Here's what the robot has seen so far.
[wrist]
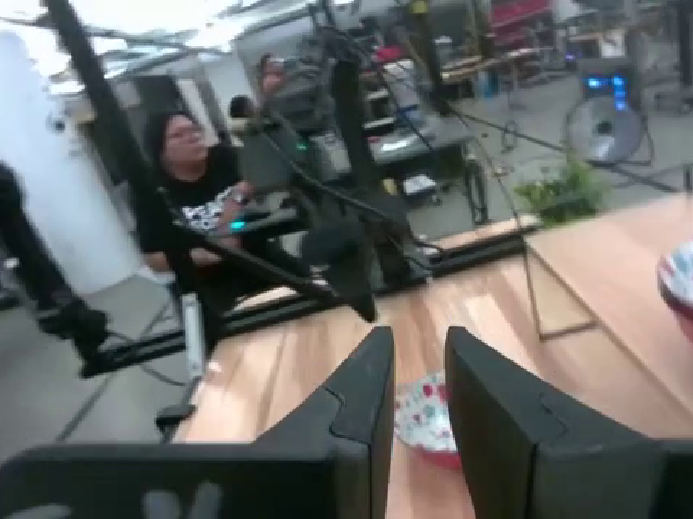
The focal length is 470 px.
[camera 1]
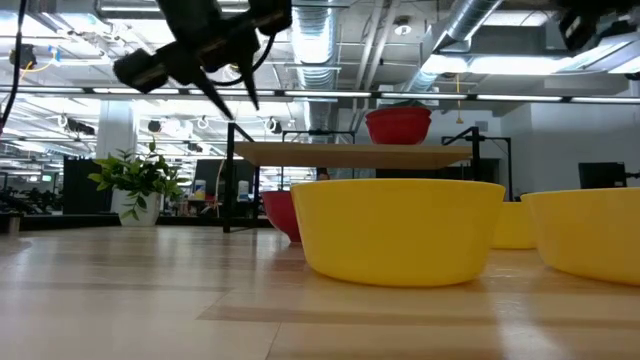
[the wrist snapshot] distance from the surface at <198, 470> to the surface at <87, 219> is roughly 4.57m
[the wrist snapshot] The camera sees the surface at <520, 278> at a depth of 0.76m.
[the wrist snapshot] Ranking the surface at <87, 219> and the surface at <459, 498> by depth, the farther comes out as the surface at <87, 219>.
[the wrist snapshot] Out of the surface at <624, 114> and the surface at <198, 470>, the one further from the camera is the surface at <624, 114>.
